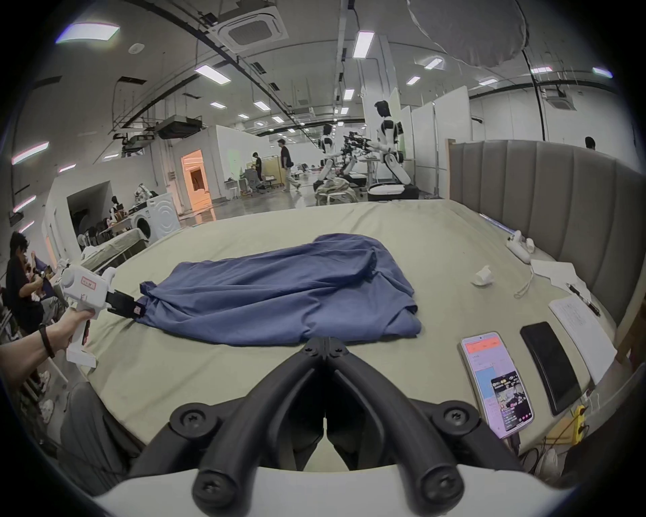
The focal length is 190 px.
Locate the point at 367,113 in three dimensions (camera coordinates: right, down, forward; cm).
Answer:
(137.3, -445.5, 470.0)

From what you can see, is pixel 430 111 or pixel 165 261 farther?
pixel 430 111

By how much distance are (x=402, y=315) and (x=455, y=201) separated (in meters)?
0.977

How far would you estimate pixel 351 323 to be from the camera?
10.32 inches

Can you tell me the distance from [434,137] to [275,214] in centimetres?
320.5

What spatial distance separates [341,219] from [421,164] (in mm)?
3606

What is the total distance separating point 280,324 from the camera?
11.00 inches

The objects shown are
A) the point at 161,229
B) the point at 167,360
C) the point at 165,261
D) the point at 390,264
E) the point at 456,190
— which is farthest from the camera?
the point at 161,229

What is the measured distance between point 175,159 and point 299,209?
8.391 m

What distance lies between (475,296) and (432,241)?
24.5cm

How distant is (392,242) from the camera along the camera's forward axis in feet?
1.668

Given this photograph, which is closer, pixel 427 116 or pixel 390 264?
pixel 390 264

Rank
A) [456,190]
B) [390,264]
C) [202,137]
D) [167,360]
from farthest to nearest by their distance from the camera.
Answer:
[202,137] > [456,190] > [390,264] > [167,360]

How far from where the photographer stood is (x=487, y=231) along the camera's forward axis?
0.502 m

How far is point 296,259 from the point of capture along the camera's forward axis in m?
0.463

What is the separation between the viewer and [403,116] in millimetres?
3399

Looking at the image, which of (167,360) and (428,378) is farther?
(167,360)

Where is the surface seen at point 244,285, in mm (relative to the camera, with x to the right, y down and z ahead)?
(-156, 54, 358)

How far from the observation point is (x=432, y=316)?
0.259 m

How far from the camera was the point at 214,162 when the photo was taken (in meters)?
5.968

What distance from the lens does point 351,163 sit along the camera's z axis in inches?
183.25

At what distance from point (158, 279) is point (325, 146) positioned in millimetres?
3765

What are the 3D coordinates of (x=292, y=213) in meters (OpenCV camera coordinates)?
(-0.158, -0.233, 0.969)
